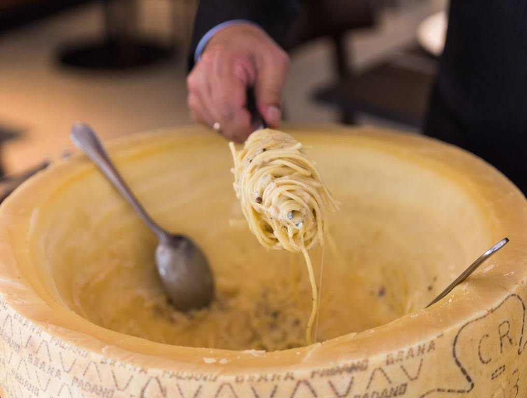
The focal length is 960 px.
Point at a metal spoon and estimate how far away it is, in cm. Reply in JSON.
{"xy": [170, 249], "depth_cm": 79.9}
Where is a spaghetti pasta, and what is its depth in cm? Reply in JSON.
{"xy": [283, 197], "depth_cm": 70.6}
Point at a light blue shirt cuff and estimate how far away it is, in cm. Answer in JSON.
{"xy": [213, 32], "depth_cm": 86.1}
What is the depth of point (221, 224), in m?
0.856
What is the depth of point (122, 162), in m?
0.810
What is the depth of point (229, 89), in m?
0.802
